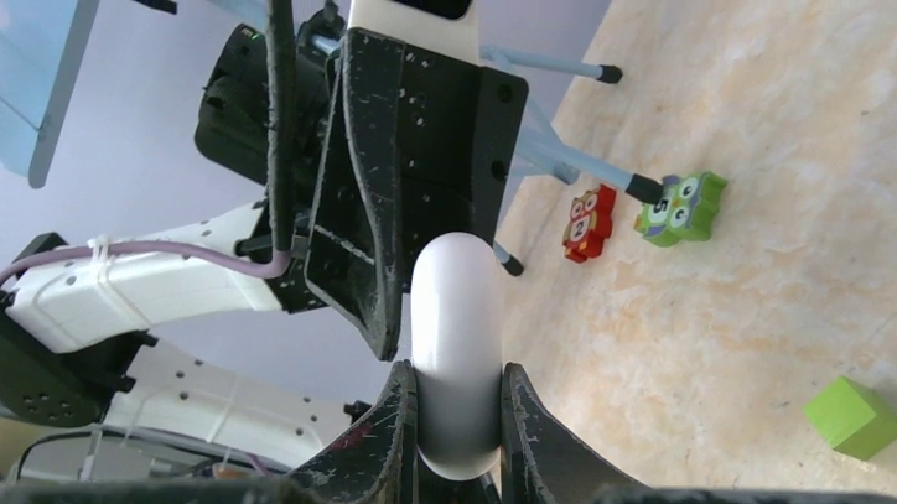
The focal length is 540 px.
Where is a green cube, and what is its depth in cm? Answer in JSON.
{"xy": [853, 417], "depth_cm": 23.5}
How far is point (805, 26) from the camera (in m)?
0.38
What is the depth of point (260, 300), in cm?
34.6
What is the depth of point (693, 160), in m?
0.44
